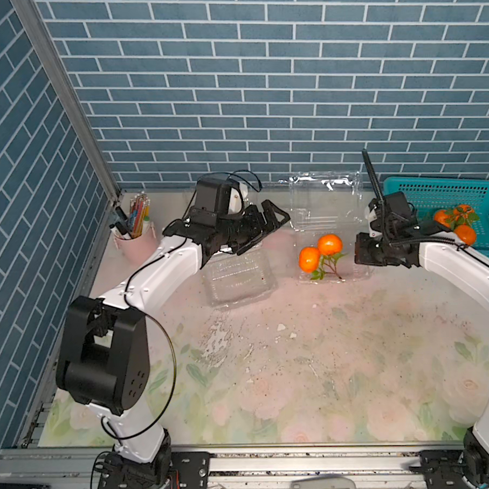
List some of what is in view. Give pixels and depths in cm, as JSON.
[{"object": "pink pen cup", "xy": [132, 249], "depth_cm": 100.9}, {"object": "pens in cup", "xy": [129, 225], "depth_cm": 100.1}]
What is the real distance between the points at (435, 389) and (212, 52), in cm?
91.4
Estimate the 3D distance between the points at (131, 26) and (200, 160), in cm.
40.0
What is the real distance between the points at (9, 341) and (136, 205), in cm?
38.4
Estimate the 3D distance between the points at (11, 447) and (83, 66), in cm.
85.4
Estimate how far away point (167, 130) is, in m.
1.097
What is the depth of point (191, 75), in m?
0.975
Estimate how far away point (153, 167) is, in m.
1.206
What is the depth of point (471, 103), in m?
1.043
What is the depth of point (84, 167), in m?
1.117
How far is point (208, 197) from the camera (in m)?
0.696
